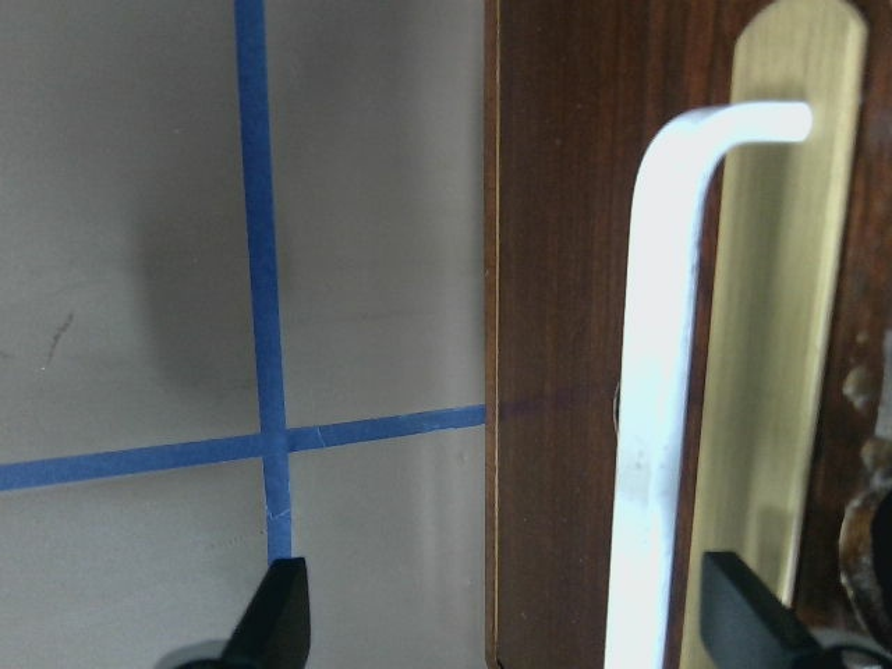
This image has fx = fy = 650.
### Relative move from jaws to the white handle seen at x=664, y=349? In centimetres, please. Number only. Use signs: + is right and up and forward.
[3.0, 5.8, -2.5]

